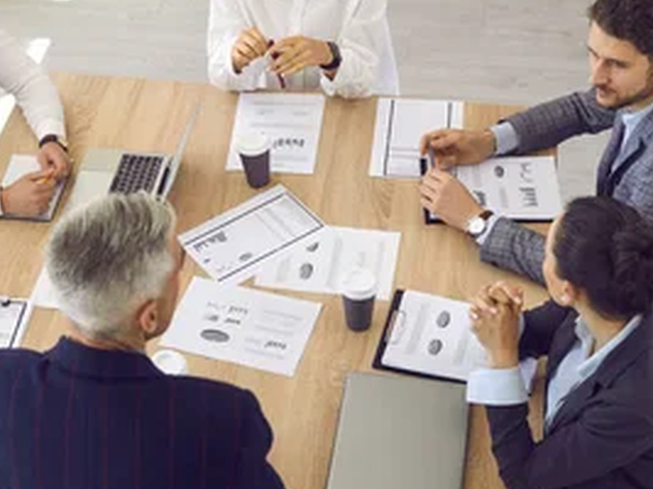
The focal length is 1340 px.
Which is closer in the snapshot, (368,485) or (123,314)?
(123,314)

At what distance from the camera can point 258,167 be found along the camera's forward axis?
2.78 meters

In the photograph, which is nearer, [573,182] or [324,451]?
[324,451]

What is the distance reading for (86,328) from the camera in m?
1.89

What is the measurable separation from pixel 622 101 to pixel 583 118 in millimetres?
286

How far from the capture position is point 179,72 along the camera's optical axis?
174 inches

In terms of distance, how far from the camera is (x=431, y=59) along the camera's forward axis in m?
4.45

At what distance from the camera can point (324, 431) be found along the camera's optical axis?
7.64ft

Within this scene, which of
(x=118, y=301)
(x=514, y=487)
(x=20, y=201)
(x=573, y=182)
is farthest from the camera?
(x=573, y=182)

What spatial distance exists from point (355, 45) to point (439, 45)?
1415mm

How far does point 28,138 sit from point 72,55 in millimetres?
1578

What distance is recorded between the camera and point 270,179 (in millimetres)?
2844

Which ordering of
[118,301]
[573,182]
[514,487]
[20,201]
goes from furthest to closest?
[573,182], [20,201], [514,487], [118,301]

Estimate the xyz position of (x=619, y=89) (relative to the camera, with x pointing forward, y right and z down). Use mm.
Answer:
(2597, 555, -296)

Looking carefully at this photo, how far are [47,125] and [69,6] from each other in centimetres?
193

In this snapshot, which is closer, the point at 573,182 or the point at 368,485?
the point at 368,485

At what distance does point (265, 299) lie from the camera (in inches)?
101

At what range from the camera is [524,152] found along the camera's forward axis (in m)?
2.91

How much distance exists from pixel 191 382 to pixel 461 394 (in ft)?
2.07

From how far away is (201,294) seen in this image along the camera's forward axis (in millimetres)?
2570

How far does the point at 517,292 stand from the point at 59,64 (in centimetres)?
238

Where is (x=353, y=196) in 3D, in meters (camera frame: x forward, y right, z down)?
(2.80, 0.05, -0.10)

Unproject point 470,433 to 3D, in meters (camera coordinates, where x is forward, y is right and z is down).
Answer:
(2.34, 0.24, 0.32)
